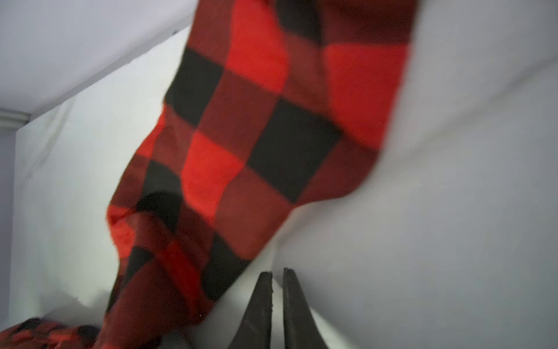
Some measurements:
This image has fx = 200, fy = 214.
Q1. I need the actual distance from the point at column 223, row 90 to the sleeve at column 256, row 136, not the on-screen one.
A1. 3.3cm or so.

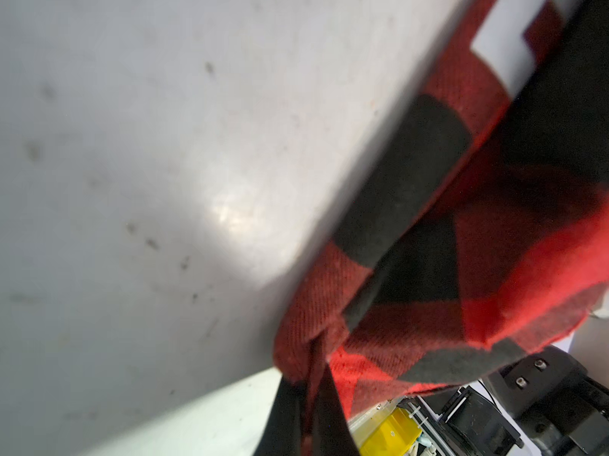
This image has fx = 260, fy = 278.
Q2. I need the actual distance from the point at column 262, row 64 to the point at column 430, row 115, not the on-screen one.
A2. 3.6cm or so.

